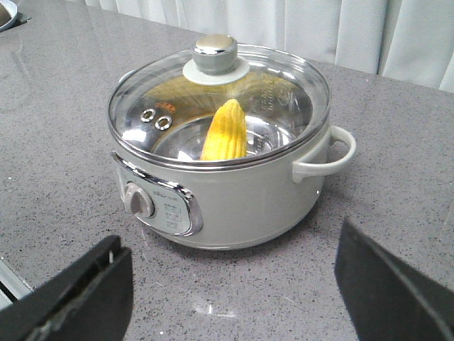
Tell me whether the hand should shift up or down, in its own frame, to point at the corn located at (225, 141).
Down.
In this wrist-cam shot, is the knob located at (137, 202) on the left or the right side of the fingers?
Left.
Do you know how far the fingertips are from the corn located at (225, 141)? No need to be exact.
28 cm.
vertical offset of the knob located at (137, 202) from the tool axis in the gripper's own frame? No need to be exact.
Down: 8 cm.
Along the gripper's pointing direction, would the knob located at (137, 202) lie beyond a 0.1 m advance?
Yes.
